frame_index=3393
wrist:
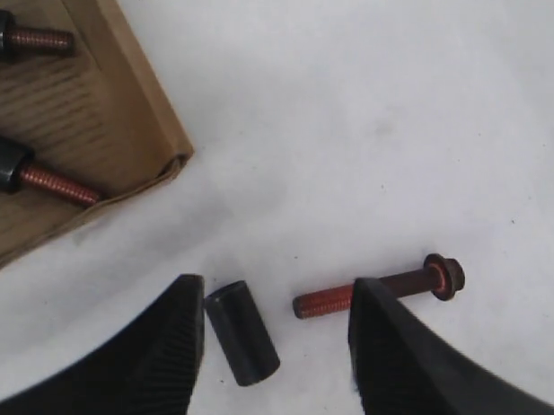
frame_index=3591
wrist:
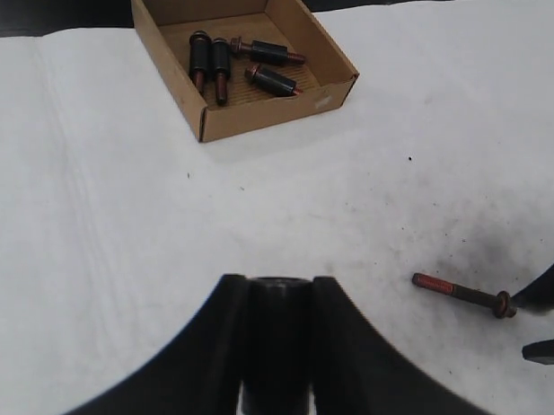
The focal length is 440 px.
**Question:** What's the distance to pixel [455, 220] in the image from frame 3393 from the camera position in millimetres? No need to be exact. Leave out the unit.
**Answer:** 212

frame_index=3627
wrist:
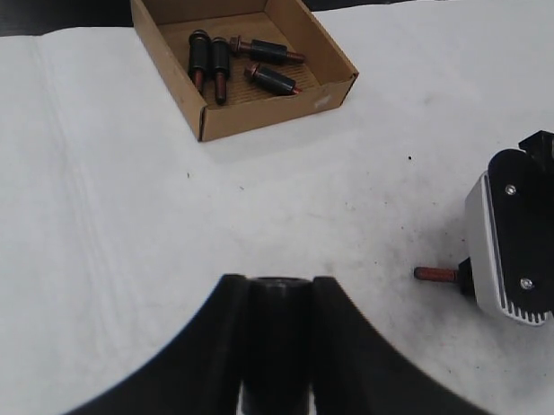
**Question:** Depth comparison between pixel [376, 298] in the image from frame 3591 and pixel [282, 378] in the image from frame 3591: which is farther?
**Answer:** pixel [376, 298] in the image from frame 3591

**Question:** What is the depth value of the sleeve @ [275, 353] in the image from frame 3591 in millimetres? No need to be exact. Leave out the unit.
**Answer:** 110

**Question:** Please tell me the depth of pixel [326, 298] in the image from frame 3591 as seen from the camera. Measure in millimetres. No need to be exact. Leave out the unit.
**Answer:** 101

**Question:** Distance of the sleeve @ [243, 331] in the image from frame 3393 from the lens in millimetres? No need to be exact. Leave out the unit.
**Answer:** 161

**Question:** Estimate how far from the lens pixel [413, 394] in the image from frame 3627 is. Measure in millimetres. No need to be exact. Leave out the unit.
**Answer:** 68

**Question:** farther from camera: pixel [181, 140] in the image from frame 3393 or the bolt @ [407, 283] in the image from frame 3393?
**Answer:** bolt @ [407, 283] in the image from frame 3393

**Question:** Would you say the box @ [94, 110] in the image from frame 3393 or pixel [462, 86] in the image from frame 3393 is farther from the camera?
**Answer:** pixel [462, 86] in the image from frame 3393

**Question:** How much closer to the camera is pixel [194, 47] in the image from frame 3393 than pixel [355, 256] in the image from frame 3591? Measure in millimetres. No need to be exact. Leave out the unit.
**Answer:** 150

